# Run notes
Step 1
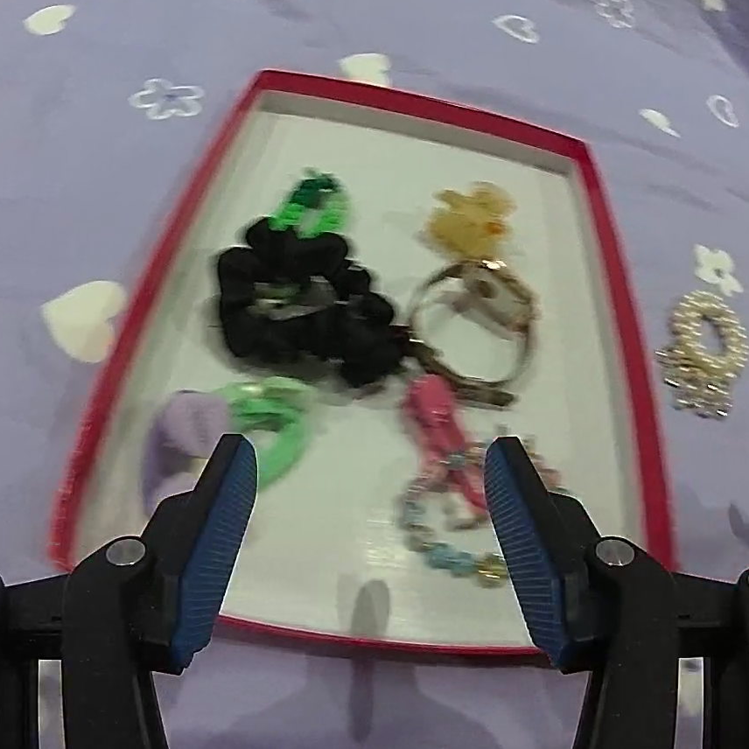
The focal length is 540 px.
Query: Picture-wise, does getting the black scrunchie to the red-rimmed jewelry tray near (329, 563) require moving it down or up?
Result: down
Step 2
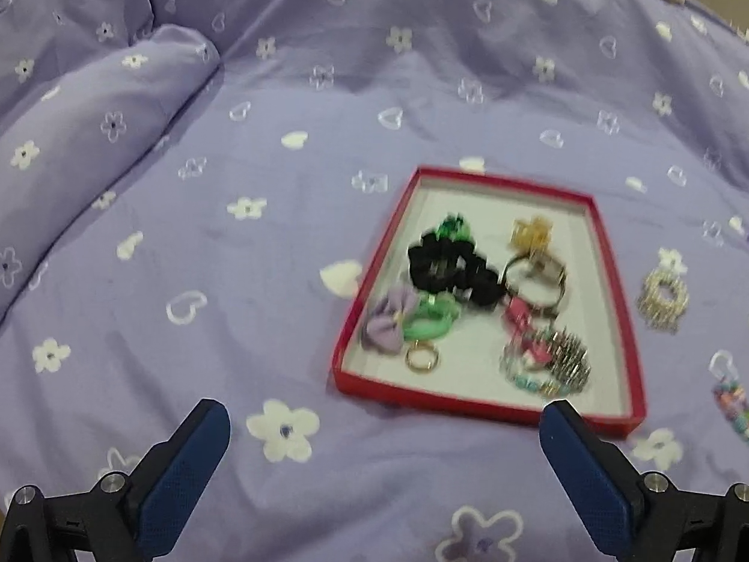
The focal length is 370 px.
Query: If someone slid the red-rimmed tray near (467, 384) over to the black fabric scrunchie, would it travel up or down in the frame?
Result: up
